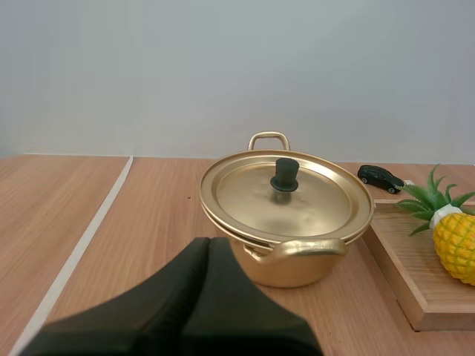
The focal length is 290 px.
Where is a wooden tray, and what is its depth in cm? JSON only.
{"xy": [436, 302], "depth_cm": 25.8}
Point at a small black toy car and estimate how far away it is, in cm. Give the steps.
Location: (376, 176)
Endpoints: (378, 186), (384, 169)
Size in the image = √((384 − 378)² + (186 − 169)²) = 18 px
True size ≈ 2.7 cm
Distance from the camera = focal length × true size / size in the image = 290 × 2.7 / 18 = 43.5 cm
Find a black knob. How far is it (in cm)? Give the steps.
Location: (284, 182)
Endpoints: (283, 190), (285, 158)
Size in the image = √((285 − 283)² + (190 − 158)²) = 32 px
True size ≈ 3.2 cm
Distance from the camera = focal length × true size / size in the image = 290 × 3.2 / 32 = 29.0 cm
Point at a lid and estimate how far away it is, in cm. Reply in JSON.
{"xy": [268, 198], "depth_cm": 27.0}
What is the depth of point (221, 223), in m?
0.240
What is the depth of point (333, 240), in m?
0.196
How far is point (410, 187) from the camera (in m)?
0.329
